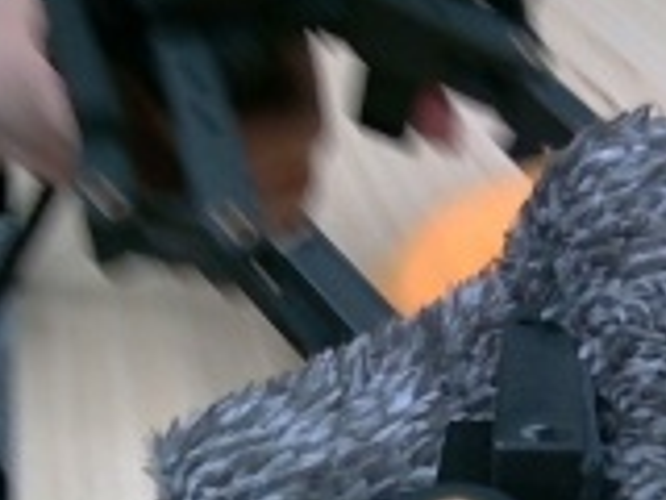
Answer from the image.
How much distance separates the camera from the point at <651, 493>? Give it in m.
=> 0.074 m.
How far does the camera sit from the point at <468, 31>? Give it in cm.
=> 20.4 cm.
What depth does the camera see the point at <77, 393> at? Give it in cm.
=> 32.2 cm.
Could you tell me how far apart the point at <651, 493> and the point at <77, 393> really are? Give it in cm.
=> 27.2 cm.
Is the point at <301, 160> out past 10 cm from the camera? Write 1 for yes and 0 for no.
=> 1
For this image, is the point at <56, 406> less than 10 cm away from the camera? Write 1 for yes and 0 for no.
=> 0
